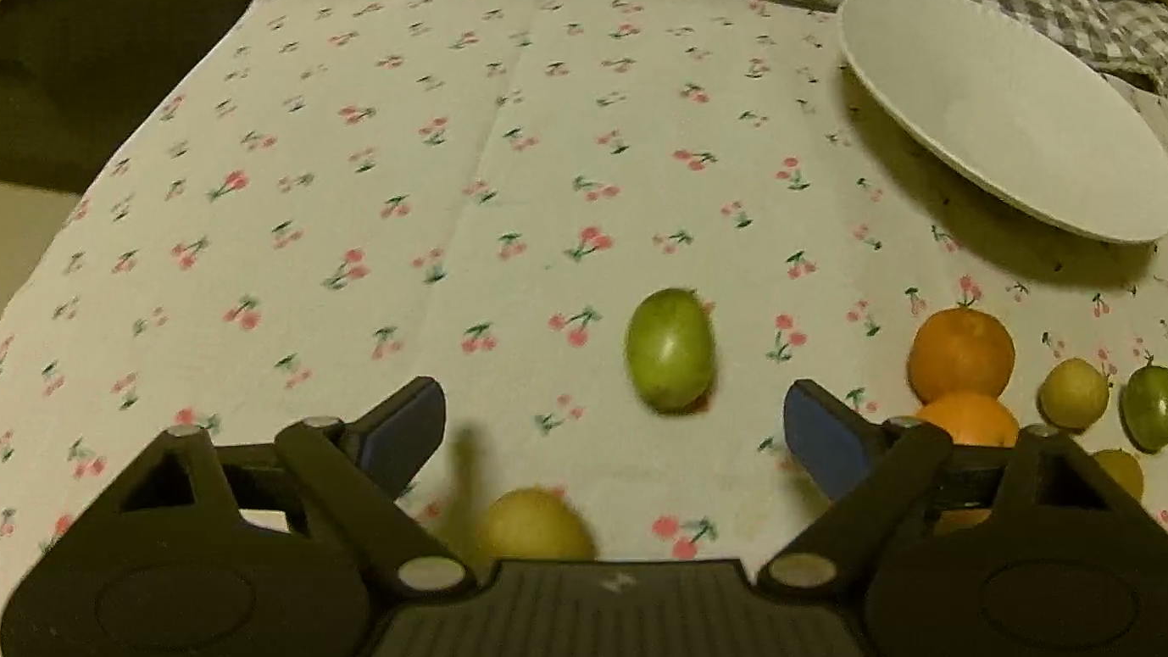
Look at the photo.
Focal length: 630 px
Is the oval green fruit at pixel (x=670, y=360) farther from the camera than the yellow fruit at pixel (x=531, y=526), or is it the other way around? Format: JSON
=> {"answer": "oval green fruit"}
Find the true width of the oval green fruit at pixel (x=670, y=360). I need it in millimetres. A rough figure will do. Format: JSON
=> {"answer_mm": 27}
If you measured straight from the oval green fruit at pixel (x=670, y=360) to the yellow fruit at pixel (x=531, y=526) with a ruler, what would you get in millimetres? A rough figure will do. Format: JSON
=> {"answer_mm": 62}
